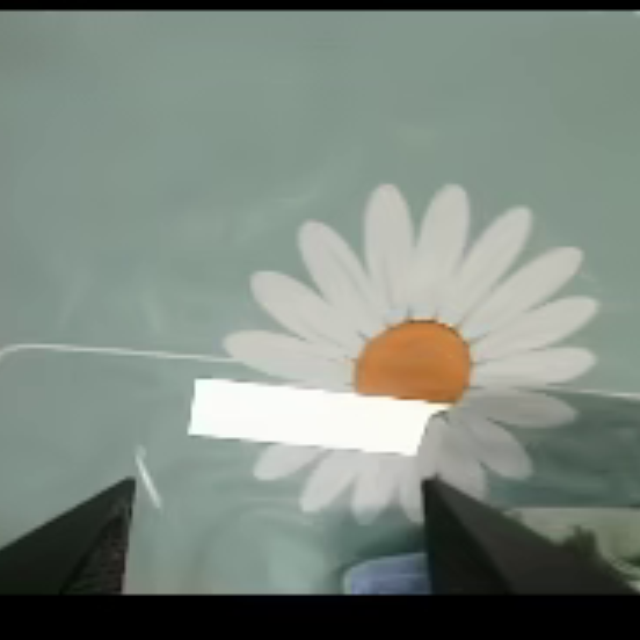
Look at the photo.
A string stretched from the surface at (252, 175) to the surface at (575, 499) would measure 16.9cm.
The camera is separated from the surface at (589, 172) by 24.5cm.
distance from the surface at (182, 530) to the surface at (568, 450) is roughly 13.8cm
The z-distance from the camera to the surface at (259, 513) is 27.4cm.
